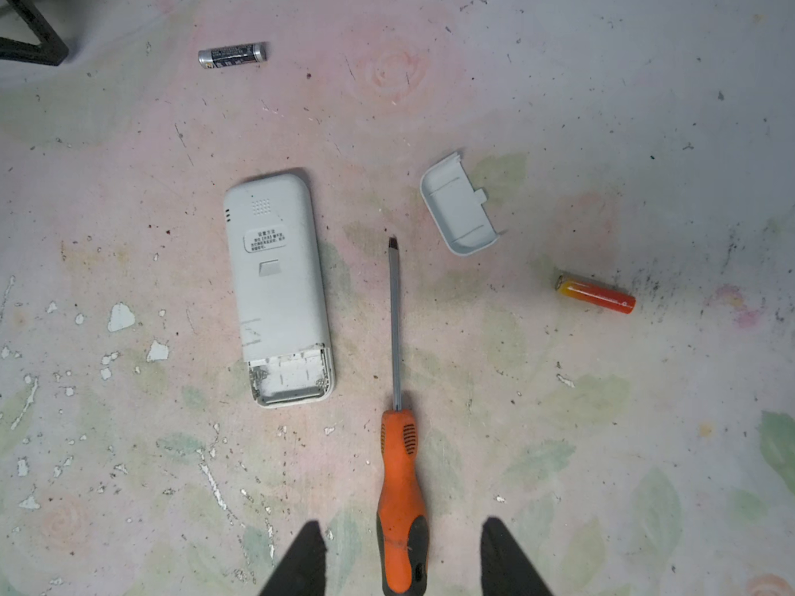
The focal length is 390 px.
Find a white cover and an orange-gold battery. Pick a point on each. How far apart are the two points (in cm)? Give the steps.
White cover: at (459, 206), depth ≈ 24.1 cm
Orange-gold battery: at (594, 293), depth ≈ 22.4 cm
Difference across the image ≈ 9.0 cm
Depth difference = 24.1 - 22.4 = 1.7 cm
Straight-line distance = √(difference across the image² + depth difference²) = √(9.0² + 1.7²) = 9.2 cm
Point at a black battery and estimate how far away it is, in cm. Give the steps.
Pixel: (232, 55)
Edge pixels: (199, 60), (266, 51)
Apparent size = √((266 - 199)² + (60 - 51)²) = 68 px
Physical size ≈ 4.7 cm
Depth = focal length × physical size / apparent size = 390 × 4.7 / 68 = 27.0 cm
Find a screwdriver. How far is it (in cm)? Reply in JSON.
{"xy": [401, 494], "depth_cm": 23.0}
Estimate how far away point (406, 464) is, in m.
0.235
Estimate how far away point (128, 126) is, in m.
0.269
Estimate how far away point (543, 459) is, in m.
0.236
